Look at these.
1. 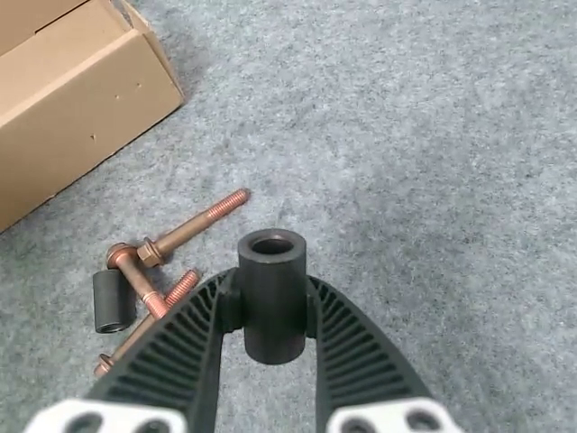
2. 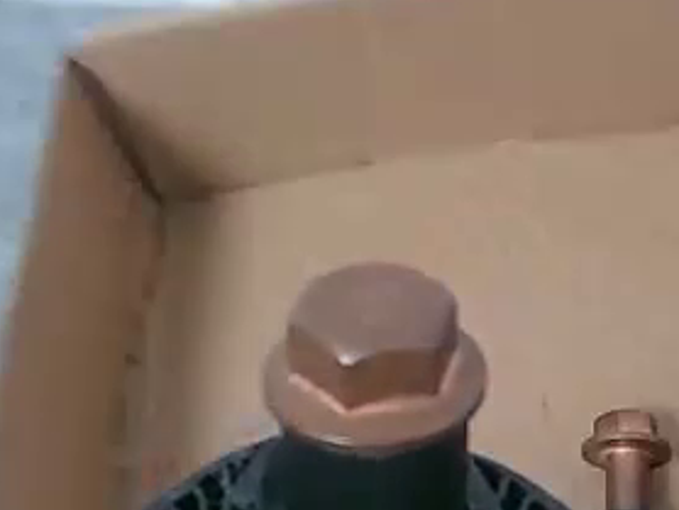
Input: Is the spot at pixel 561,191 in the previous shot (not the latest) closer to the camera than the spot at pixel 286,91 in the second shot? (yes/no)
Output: Yes
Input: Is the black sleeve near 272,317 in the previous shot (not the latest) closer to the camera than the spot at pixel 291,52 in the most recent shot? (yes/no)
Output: Yes
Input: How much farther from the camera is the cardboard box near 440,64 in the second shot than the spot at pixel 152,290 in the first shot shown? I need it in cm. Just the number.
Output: 6.9
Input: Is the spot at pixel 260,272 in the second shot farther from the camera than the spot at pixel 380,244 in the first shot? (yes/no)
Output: Yes
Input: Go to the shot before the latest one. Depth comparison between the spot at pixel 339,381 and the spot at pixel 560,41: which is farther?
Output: spot at pixel 560,41
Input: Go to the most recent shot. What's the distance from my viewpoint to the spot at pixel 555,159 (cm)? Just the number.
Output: 32.4
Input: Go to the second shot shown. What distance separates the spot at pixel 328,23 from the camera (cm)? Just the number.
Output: 29.3
